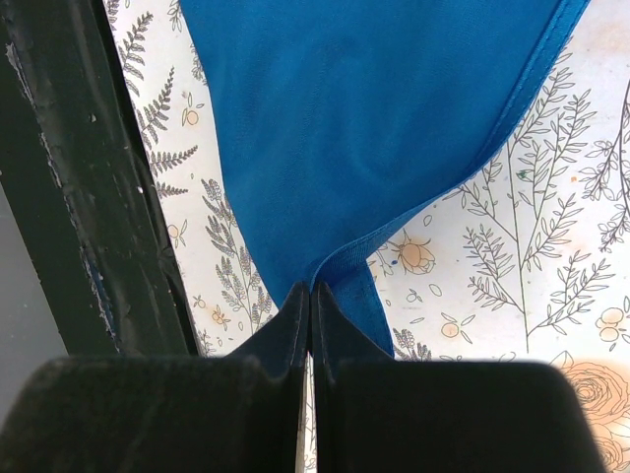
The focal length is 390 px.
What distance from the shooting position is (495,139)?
178mm

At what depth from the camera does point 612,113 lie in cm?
16.3

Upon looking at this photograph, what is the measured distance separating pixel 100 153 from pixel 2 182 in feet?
0.31

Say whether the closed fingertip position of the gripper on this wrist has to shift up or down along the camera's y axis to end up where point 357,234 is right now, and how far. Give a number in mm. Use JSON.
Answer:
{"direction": "up", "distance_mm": 23}

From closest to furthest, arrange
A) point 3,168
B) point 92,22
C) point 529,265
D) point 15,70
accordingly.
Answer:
point 529,265 < point 92,22 < point 15,70 < point 3,168

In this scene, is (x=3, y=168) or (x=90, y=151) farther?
(x=3, y=168)

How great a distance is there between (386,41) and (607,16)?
8.8 cm

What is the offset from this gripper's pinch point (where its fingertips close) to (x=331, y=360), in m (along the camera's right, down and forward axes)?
(0.004, 0.004, -0.074)

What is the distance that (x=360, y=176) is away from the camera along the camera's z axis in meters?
0.20

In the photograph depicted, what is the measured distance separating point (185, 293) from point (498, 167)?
0.672 ft

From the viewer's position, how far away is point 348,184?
0.670ft

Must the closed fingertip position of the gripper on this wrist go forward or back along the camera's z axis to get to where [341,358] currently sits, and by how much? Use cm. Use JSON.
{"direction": "back", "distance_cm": 7.2}

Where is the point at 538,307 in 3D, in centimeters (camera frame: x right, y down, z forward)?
(11.5, 3.5, 19.8)

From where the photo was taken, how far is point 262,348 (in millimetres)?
83

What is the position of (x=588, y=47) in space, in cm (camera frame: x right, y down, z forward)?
(11.3, -8.0, 15.8)

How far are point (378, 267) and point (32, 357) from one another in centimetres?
31.9

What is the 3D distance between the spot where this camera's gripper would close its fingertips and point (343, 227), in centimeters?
6.9

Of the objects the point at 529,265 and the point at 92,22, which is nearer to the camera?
the point at 529,265

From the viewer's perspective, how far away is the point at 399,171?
195 millimetres

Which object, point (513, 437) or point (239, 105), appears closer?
point (513, 437)

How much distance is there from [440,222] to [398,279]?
4.0cm

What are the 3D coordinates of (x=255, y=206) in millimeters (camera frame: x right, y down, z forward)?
(-35, -20, 225)

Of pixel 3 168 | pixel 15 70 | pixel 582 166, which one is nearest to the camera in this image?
pixel 582 166

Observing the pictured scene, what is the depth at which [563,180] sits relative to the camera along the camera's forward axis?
17.6 centimetres

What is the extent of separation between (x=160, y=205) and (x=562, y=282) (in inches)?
9.11

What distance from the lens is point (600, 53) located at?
0.516ft

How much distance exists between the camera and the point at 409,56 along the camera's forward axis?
0.18 metres
